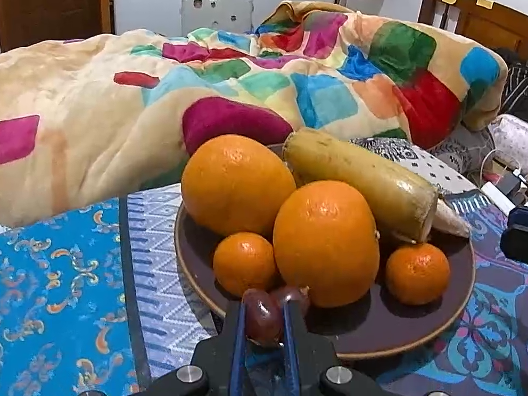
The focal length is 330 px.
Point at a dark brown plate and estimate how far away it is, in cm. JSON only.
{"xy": [370, 328], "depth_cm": 15.6}
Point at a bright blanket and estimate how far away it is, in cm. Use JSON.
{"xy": [50, 129], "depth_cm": 36.8}
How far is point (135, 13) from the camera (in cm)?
147.2
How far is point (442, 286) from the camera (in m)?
0.16
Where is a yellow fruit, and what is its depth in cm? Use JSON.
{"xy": [237, 184], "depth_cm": 16.2}
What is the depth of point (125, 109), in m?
0.42
